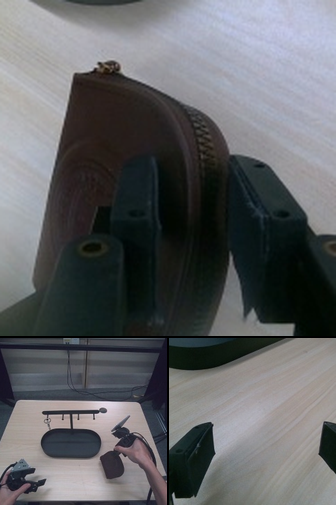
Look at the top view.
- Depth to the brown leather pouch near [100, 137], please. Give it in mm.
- Maybe 150 millimetres.
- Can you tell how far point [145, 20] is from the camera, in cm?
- Estimated at 18.0 centimetres.
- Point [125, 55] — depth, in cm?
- Point [125, 55] sits about 18.4 centimetres away.
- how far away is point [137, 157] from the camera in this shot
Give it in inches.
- Looks like 4.6 inches.
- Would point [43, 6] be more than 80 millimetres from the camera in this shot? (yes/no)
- Yes
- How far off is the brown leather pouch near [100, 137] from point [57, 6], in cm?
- 8.1 centimetres
